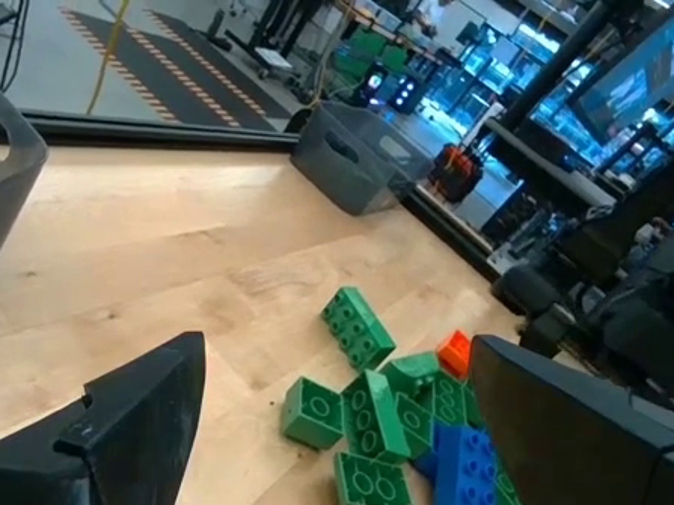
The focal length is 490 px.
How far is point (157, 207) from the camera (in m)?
0.407
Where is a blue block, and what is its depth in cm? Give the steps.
Pixel: (465, 451)
Edges: (436, 480), (493, 485)
Size in pixels = sqrt((493 - 436)^2 + (485 - 480)^2) = 57 px
Real size ≈ 3.7 cm
Depth = focal length * real size / size in pixels = 490 * 3.7 / 57 = 31.8 cm
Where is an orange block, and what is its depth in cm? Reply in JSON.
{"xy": [456, 347], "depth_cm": 45.6}
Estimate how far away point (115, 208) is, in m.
0.372
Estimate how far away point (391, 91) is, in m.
4.459
